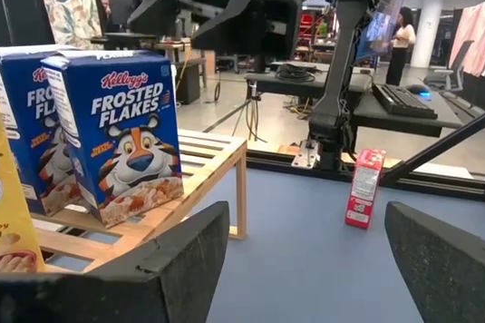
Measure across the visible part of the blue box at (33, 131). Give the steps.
Actual size ≈ 12.5 cm
Opposite edges: (30, 46), (37, 212)
Size in pixels = √((37 - 30)² + (212 - 46)²) = 166 px
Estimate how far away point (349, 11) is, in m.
0.572
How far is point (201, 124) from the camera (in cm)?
353.2
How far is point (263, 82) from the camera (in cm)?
110.6
